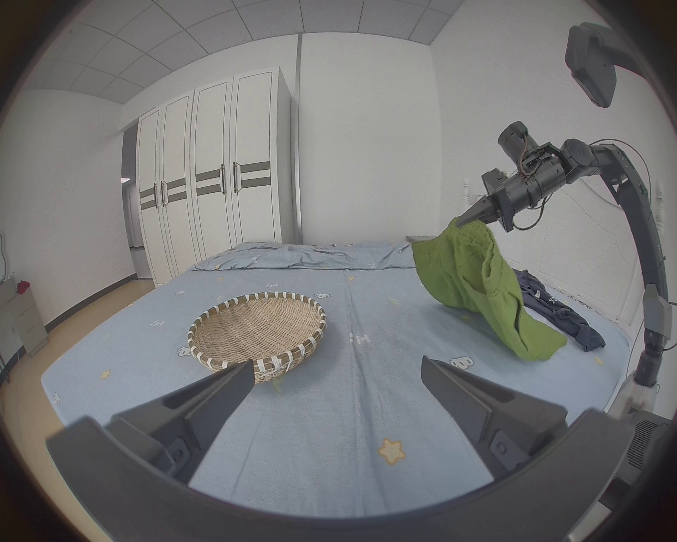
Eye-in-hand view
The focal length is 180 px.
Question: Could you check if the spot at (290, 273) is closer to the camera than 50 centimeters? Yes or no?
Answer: No

